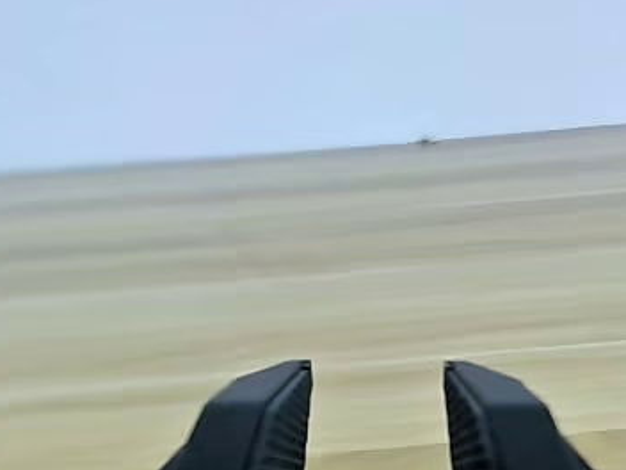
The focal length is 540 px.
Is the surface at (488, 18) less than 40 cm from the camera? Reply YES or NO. NO
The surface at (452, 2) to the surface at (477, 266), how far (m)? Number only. 0.297
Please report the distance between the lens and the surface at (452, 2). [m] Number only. 0.560
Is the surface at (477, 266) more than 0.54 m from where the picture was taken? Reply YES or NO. NO
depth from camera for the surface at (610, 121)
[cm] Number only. 61.0
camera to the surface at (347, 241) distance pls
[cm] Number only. 45.8
